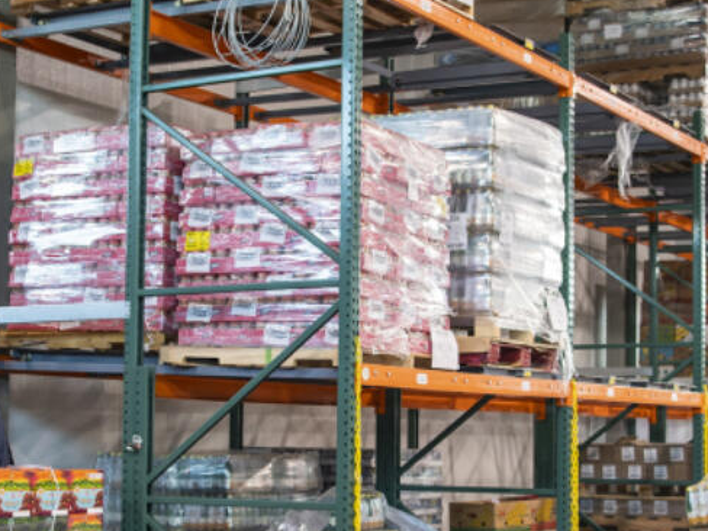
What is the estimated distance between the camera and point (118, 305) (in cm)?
730

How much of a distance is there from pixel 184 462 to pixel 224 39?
2423mm

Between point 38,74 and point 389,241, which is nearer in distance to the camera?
point 389,241

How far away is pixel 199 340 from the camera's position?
709cm

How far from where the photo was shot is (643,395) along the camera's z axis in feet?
32.9

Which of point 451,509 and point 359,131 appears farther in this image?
point 451,509

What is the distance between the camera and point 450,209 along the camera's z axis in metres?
8.09

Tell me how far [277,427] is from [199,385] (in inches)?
109

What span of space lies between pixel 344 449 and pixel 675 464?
6.57 meters

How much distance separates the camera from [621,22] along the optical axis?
11166 millimetres

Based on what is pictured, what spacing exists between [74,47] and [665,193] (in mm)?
7166

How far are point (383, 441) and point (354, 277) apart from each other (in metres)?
2.95

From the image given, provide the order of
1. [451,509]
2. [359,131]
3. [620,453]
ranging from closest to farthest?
1. [359,131]
2. [451,509]
3. [620,453]

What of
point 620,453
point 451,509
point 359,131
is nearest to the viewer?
point 359,131

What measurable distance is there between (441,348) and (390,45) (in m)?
2.12

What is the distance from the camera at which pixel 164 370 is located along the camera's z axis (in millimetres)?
7219

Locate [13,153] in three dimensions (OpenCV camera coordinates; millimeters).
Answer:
(-2008, -660, 8388)

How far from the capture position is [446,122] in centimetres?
821

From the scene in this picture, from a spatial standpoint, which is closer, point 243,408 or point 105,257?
point 105,257

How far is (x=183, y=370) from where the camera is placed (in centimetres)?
713

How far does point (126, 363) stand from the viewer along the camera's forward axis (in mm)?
7142

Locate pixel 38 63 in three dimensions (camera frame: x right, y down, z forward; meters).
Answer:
(-1.93, -1.24, 8.73)

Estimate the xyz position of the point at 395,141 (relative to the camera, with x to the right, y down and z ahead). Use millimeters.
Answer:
(214, -634, 7204)
